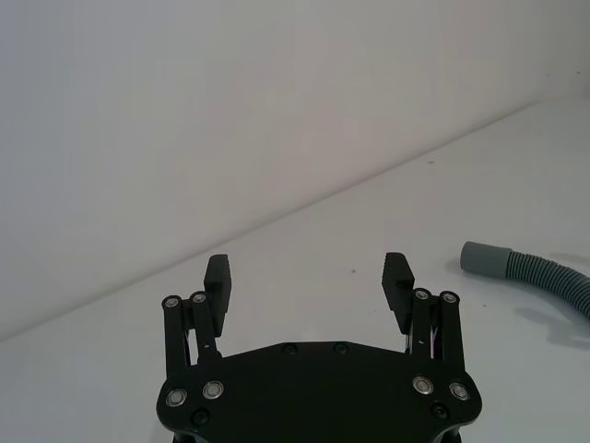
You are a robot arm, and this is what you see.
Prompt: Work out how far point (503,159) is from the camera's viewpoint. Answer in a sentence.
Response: I'd estimate 51.3 centimeters.

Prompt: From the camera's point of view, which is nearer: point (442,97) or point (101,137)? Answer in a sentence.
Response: Pretty sure it's point (101,137).

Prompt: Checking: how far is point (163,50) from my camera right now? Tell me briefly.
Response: Roughly 35.4 centimeters.

